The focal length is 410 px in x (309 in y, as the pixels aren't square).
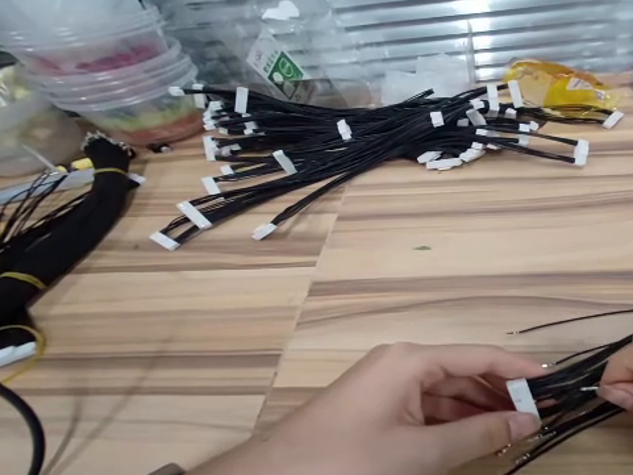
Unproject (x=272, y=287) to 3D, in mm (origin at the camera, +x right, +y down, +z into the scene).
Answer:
(-25, 45, 300)

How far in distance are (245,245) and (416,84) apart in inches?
11.08

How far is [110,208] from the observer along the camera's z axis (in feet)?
1.441

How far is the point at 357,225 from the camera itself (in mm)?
321

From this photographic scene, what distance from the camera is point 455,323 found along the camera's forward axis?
0.220 metres

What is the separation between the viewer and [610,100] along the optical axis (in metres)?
0.316

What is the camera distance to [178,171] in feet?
1.581

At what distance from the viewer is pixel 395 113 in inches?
15.53

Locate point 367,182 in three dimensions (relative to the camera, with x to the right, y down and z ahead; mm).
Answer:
(45, -61, 361)

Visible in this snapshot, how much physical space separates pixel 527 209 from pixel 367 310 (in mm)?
147

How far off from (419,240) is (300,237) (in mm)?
93

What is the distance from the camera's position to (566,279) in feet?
0.698

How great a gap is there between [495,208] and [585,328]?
0.136 meters

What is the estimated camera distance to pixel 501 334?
202 mm

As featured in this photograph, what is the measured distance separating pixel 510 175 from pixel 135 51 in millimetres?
370

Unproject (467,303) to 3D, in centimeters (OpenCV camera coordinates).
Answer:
(8.6, 5.1, 22.8)

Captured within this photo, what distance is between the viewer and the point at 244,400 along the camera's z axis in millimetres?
237
